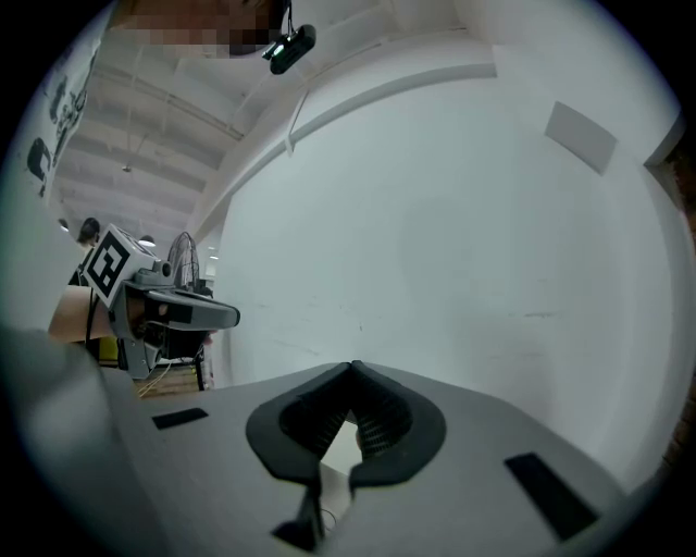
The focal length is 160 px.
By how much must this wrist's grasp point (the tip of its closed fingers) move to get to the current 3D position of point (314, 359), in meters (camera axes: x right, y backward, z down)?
(-0.128, -0.472, 0.249)

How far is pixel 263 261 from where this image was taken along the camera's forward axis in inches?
33.96

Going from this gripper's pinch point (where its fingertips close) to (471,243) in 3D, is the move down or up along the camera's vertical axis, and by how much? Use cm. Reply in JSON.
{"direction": "up", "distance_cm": 14.9}

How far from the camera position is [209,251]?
3.37 meters

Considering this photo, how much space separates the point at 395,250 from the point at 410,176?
0.884 ft

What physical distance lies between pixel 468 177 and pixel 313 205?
61.5 cm

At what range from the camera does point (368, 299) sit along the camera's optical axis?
0.50m

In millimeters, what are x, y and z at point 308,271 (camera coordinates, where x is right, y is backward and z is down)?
(-172, -658, -33)

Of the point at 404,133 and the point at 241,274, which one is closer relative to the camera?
the point at 404,133

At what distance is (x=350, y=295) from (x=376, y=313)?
0.11m

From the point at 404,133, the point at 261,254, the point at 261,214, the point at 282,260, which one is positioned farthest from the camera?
the point at 261,214

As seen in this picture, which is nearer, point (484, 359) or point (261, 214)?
point (484, 359)

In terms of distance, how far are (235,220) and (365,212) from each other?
1.36m

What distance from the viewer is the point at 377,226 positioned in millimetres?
522

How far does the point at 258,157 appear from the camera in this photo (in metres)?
1.13

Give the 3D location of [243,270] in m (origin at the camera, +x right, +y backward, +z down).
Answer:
(-0.732, -1.005, -0.063)

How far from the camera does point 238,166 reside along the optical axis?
4.842 ft

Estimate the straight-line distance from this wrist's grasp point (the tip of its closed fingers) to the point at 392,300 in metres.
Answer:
0.38

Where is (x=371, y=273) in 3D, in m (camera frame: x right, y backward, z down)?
(0.065, -0.512, -0.019)

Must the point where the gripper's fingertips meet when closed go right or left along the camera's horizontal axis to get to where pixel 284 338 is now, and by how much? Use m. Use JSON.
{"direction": "left", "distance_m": 0.288}

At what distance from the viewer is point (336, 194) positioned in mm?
644

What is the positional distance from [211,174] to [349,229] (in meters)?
4.06

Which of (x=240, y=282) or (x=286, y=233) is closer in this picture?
(x=286, y=233)

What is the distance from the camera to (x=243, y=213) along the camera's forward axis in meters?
1.19

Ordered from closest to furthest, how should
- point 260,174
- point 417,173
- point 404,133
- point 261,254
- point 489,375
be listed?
point 489,375 < point 417,173 < point 404,133 < point 261,254 < point 260,174

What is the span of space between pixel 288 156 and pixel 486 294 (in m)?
1.33

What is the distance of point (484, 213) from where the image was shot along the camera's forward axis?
1.176ft
